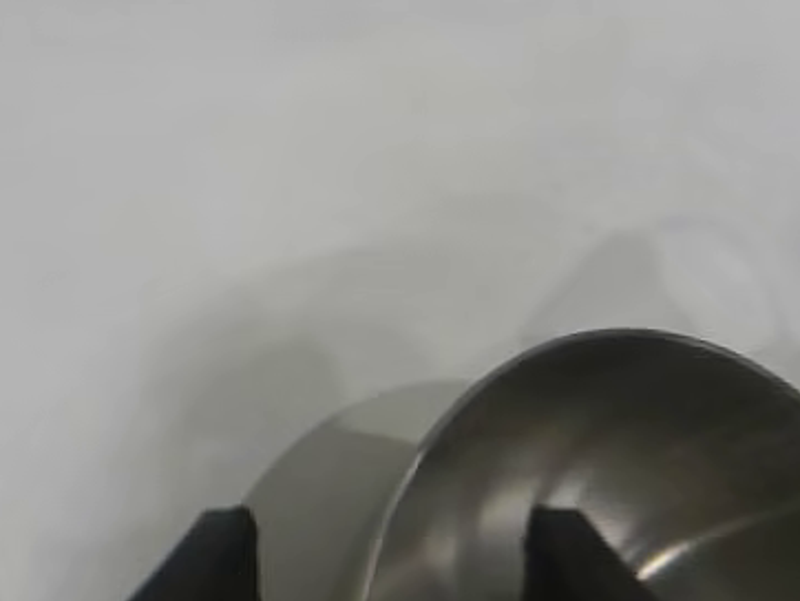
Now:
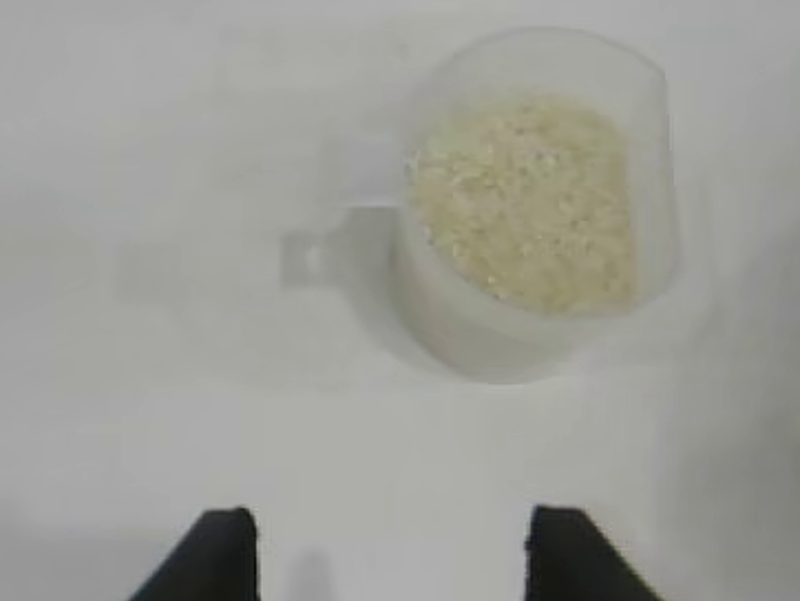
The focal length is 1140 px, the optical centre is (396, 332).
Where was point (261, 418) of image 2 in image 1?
out of view
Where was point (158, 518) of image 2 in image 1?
out of view
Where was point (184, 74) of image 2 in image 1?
out of view
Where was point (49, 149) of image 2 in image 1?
out of view
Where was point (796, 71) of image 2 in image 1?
[203, 298]
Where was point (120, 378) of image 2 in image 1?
out of view
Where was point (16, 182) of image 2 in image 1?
out of view
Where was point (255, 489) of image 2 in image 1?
out of view
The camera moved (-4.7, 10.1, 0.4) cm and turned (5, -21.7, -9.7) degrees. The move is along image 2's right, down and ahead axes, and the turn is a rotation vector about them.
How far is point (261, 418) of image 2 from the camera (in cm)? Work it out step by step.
Match in image 1: out of view, so can't triangulate
Depth ≈ 29.8 cm
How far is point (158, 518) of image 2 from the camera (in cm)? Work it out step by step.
Match in image 1: out of view, so can't triangulate
Depth ≈ 28.8 cm
